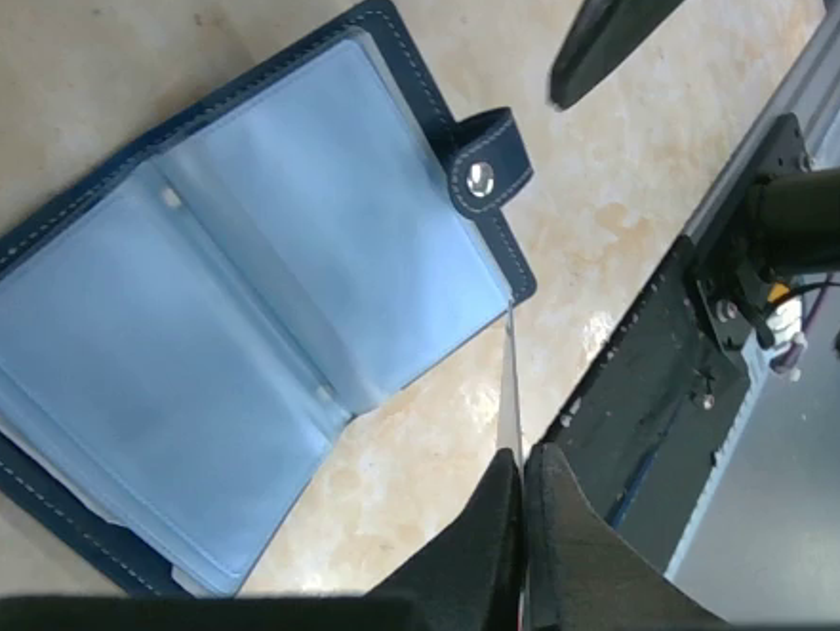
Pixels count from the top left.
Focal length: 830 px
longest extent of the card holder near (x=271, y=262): 6 inches.
